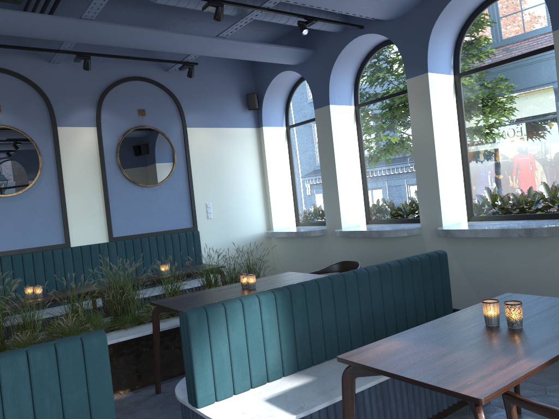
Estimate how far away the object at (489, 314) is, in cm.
236.4
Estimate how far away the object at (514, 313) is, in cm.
228.9
